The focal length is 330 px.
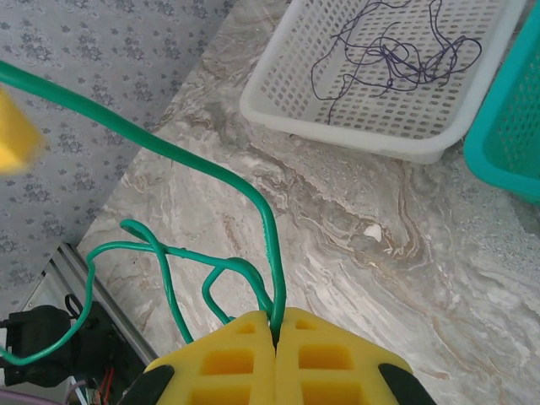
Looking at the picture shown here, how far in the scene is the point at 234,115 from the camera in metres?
0.576

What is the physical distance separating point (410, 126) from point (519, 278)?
19.7 centimetres

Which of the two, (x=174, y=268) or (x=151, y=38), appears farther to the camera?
(x=151, y=38)

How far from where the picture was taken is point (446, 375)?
292mm

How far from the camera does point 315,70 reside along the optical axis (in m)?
0.472

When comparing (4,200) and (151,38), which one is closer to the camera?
(4,200)

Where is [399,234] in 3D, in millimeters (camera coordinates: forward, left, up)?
(360, -140, -35)

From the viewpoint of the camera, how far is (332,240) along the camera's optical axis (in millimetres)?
397

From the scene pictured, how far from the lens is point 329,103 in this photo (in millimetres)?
471

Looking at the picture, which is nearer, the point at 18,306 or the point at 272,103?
the point at 272,103

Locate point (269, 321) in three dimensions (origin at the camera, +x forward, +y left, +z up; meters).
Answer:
(0.083, 0.000, -0.030)

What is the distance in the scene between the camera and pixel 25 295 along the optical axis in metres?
0.692

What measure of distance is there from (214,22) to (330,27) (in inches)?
16.39

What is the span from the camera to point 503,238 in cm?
31.0

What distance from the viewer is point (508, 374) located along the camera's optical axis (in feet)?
0.894

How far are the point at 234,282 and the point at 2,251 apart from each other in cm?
50.8

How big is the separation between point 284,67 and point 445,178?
245 mm

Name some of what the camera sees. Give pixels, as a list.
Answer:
- cable (254, 198)
